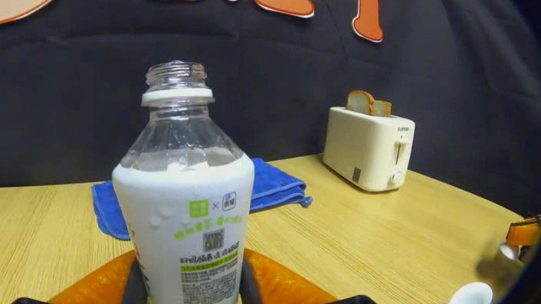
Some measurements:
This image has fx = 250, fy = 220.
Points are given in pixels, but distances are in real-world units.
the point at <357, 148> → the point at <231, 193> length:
44.5 centimetres
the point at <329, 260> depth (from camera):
27.1 centimetres
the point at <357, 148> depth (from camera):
48.2 centimetres
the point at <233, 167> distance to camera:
8.4 centimetres
